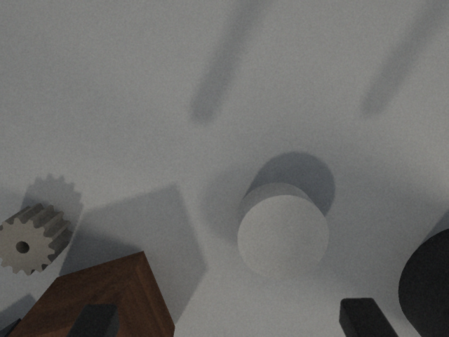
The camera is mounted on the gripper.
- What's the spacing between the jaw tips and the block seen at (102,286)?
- 71 mm
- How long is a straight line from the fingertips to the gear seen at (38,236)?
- 95 mm
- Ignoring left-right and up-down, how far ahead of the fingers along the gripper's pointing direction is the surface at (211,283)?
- 68 mm
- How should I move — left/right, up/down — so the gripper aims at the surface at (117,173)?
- Left: 51 mm / up: 23 mm
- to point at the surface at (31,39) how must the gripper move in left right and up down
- Left: 83 mm / up: 82 mm
